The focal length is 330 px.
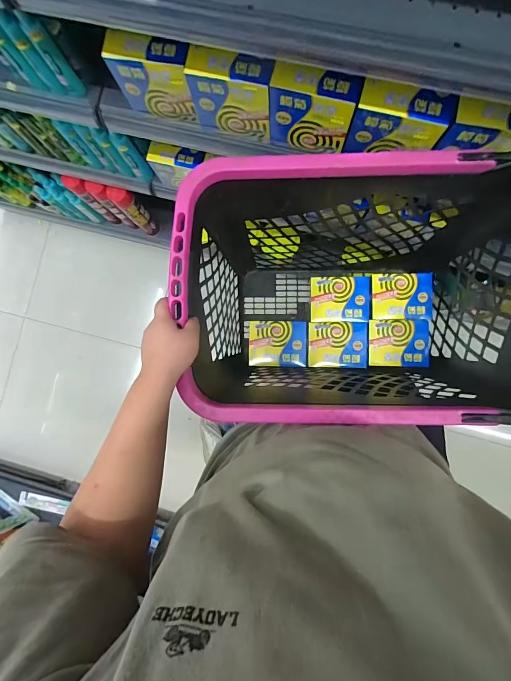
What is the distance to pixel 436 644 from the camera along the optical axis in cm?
16.5

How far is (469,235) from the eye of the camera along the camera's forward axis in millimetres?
621

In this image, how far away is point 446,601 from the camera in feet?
0.60

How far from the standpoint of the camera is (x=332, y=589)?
188 millimetres

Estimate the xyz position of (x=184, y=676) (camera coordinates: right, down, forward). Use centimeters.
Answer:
(-3.3, 15.5, 15.3)

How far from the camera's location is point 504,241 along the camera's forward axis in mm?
556

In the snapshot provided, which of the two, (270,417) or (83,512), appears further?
(270,417)

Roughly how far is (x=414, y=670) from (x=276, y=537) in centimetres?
9.5

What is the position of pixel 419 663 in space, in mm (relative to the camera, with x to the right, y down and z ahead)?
(78, 153, 156)

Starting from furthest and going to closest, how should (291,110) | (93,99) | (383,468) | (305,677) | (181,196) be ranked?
(93,99) > (291,110) > (181,196) > (383,468) > (305,677)

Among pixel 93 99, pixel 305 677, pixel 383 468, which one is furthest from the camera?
pixel 93 99

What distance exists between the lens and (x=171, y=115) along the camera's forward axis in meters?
0.61

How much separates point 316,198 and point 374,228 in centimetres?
16.7

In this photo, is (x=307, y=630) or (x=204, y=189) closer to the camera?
(x=307, y=630)

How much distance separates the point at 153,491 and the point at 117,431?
0.265 ft

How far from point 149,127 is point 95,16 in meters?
0.20

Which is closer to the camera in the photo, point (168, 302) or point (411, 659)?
point (411, 659)

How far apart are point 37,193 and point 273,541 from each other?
134.3cm

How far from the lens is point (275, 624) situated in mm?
169

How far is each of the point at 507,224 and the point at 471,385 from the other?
295 mm

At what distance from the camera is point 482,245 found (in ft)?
1.99

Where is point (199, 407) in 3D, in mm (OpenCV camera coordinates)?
(-78, 94, 460)

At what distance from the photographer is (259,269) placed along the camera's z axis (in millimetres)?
900
